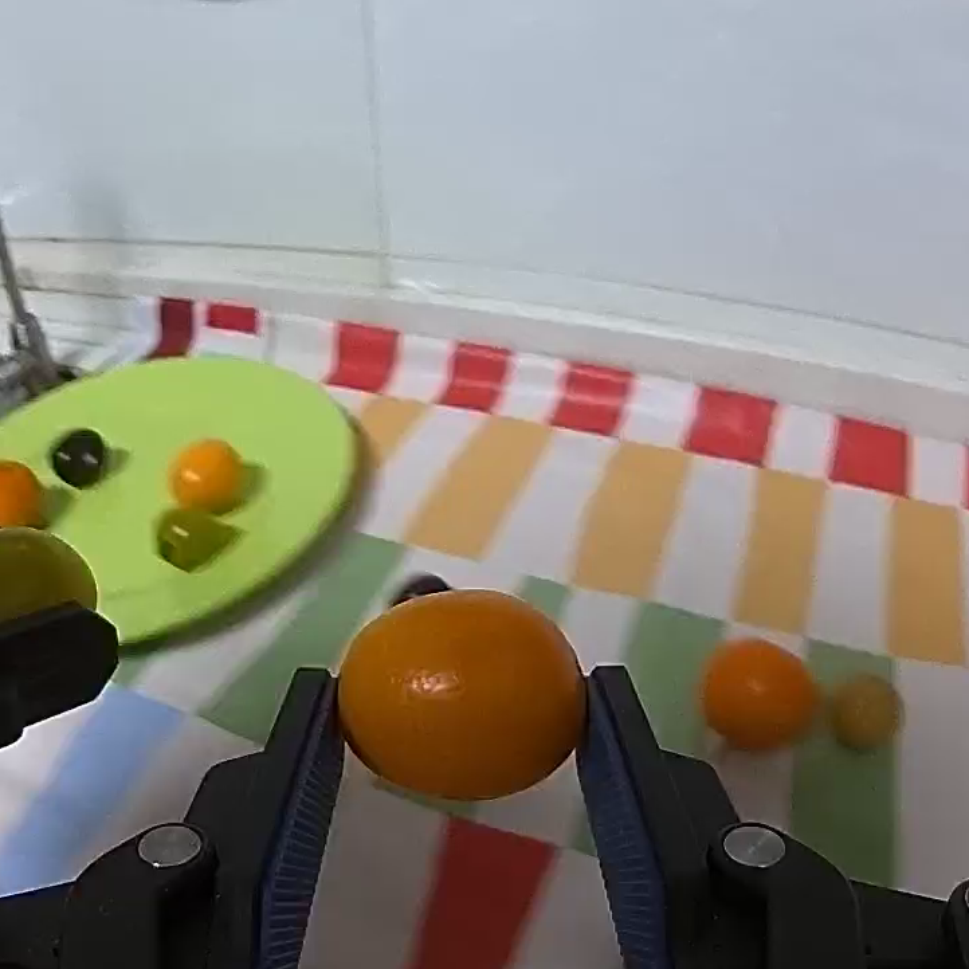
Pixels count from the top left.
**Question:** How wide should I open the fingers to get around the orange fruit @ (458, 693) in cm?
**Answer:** 3.5 centimeters

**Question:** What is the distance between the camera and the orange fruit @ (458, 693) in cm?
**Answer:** 10.8 centimeters

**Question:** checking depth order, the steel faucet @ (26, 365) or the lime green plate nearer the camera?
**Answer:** the lime green plate

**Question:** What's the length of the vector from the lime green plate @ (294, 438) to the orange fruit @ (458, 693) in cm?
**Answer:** 30.9 centimeters

